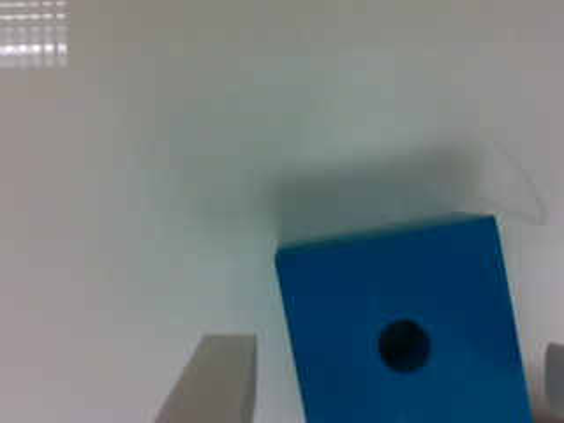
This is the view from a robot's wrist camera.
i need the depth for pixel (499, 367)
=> 169 millimetres
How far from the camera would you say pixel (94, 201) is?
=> 194 millimetres
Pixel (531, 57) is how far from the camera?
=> 191 millimetres
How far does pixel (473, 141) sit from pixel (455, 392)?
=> 85 millimetres
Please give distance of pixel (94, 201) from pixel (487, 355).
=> 142 millimetres
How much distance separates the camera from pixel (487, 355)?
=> 169 millimetres
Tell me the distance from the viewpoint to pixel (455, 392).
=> 170 millimetres
